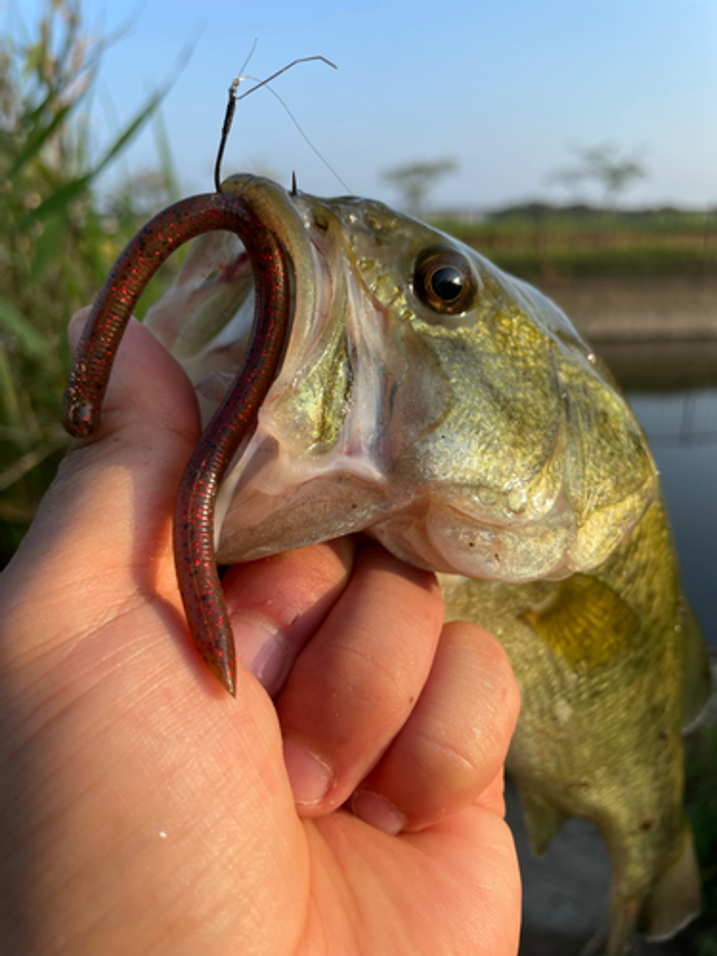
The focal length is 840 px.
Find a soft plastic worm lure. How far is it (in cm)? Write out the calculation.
Location: (230, 410)
Edge pixels: (224, 685), (247, 60)
Apparent size = √((247 − 224)² + (685 − 60)²) = 625 px
True size ≈ 11.5 cm
Depth = focal length × true size ÷ apparent size = 840 × 11.5 ÷ 625 = 15.5 cm
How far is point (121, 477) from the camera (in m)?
0.163
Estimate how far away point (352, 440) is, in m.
0.164
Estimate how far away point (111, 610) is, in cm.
15.1
